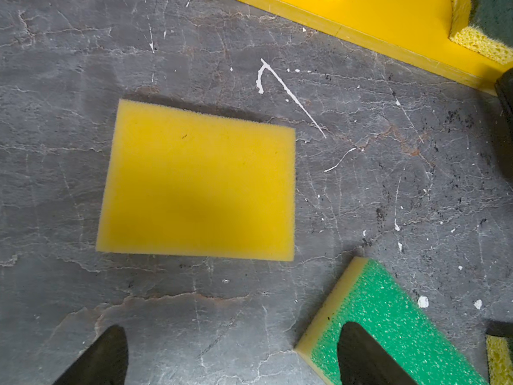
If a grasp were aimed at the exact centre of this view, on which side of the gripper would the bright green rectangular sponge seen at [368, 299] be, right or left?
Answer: Right
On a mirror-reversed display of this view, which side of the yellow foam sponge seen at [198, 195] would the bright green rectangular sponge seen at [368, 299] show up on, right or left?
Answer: Left
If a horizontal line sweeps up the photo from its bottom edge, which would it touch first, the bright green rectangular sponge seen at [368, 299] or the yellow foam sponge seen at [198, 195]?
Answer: The bright green rectangular sponge
